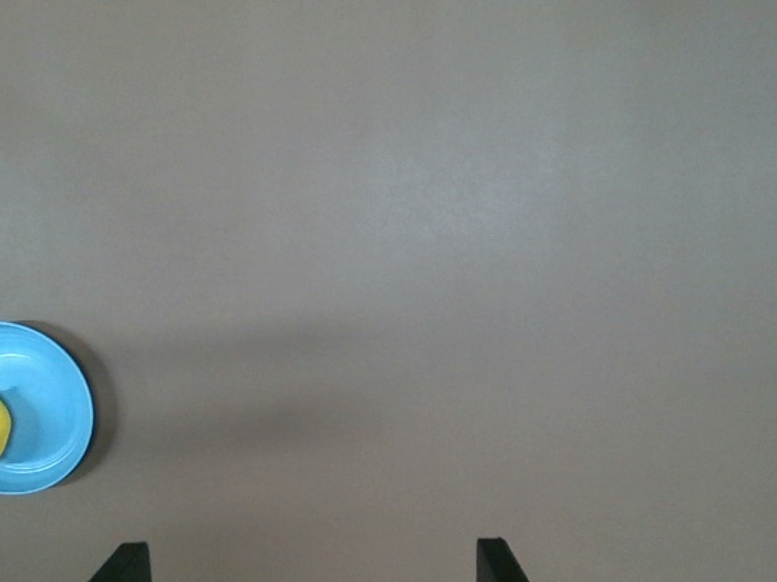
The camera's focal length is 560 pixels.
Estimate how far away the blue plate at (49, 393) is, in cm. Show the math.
True size: about 19.8 cm
Opposite edges: (5, 322), (5, 494)
Size in pixels = 494 - 322 = 172 px
Depth = focal length * true size / size in pixels = 560 * 19.8 / 172 = 64.5 cm
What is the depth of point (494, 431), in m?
0.631
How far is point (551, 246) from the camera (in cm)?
59.7
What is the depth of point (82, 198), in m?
0.597
